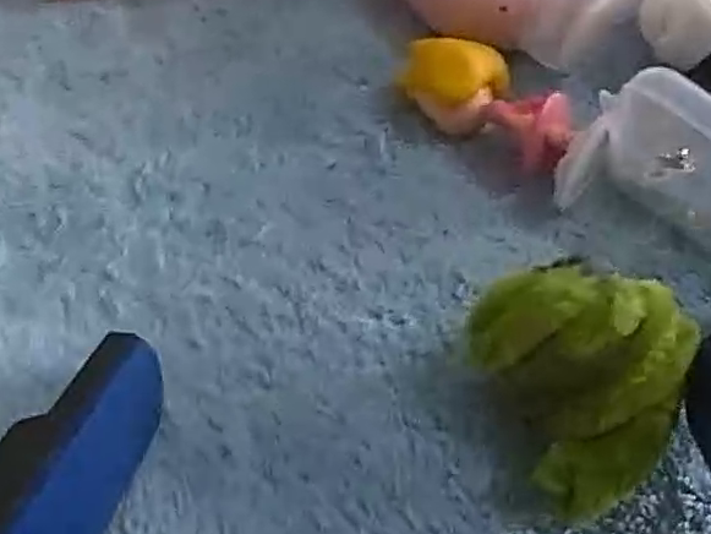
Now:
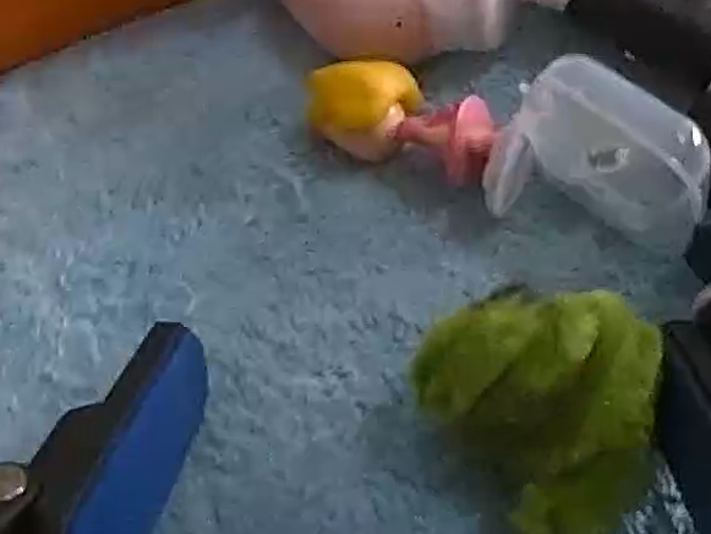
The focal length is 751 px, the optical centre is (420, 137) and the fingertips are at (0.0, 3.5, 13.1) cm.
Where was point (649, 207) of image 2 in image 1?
out of view
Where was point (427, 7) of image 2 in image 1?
out of view
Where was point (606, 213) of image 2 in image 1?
[669, 211]
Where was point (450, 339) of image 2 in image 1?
[507, 298]
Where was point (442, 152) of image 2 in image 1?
[522, 138]
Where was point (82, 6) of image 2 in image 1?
out of view
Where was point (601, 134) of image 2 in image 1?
[679, 142]
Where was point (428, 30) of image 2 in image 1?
[528, 20]
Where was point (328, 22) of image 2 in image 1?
out of view
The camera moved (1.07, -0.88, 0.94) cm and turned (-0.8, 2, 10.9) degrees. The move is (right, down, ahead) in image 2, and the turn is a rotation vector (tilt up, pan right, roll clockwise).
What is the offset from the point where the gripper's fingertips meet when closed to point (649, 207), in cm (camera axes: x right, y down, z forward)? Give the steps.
Match in image 1: out of view, so can't triangulate
Depth by eye ≈ 12.8 cm
Right of the camera = (x − centre x) × depth / focal length = (649 − 420) × 12.8 / 751 = 3.9 cm
Down from the camera = (y − centre y) × depth / focal length = (207 − 137) × 12.8 / 751 = 1.2 cm
Offset = (right, down, depth) − fingertips = (3.9, 1.2, 12.8) − (0.0, 3.5, 13.1) = (3.9, -2.3, -0.3) cm
Between the fingers? no
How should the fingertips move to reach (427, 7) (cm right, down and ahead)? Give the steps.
Match in image 1: out of view, so can't triangulate
Depth by eye ≈ 15.6 cm
Right of the camera = (x − centre x) × depth / focal length = (427 − 420) × 15.6 / 751 = 0.1 cm
Down from the camera = (y − centre y) × depth / focal length = (7 − 137) × 15.6 / 751 = -2.7 cm
Offset = (right, down, depth) − fingertips = (0.1, -2.7, 15.6) − (0.0, 3.5, 13.1) = (0.1, -6.2, 2.5) cm
Between the fingers? no
